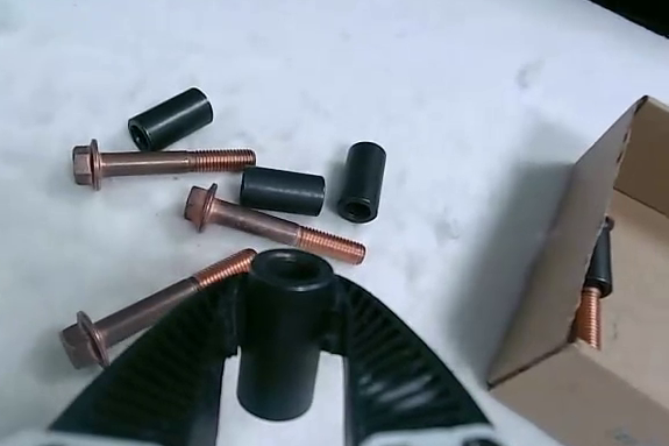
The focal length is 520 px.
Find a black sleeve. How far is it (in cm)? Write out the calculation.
Location: (280, 332)
Endpoints: (279, 420), (300, 252)
Span in the image = √((300 − 279)² + (420 − 252)²) = 169 px
Physical span ≈ 4.3 cm
Distance from the camera = focal length × physical span ÷ span in the image = 520 × 4.3 ÷ 169 = 13.2 cm
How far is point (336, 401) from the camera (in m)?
0.183
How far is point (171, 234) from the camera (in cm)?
20.6
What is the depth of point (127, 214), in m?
0.207
